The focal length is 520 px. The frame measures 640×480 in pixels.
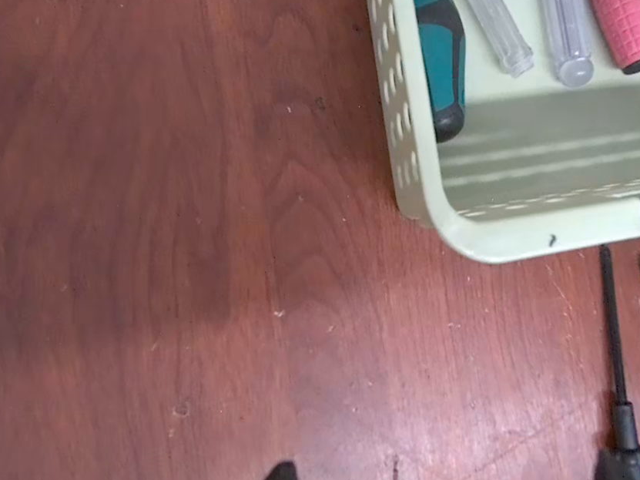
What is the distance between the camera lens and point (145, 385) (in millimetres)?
212

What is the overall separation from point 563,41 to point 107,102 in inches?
7.13

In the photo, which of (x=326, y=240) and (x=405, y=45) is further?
(x=326, y=240)

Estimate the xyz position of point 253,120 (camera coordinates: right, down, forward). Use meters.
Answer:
(-0.024, -0.044, 0.210)

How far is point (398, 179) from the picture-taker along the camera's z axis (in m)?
0.199

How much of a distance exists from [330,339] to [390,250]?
3.9cm

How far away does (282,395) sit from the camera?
0.698 ft

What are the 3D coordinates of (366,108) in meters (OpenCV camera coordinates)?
(0.019, -0.050, 0.210)

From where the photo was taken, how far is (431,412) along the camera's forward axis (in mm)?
214

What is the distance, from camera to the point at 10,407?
0.693ft

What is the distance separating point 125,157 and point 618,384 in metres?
0.217

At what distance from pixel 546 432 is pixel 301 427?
0.335 feet

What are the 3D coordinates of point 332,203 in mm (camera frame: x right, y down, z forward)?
(6, -14, 211)

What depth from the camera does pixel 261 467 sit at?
0.213 metres

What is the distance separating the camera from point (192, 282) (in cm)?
21.1

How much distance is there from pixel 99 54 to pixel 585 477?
252 millimetres

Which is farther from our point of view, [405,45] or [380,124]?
[380,124]

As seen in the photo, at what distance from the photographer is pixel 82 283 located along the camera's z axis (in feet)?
0.690

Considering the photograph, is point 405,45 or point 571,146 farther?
point 571,146

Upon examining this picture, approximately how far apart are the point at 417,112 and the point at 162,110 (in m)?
0.114

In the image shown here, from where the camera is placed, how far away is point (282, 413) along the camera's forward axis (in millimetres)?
213
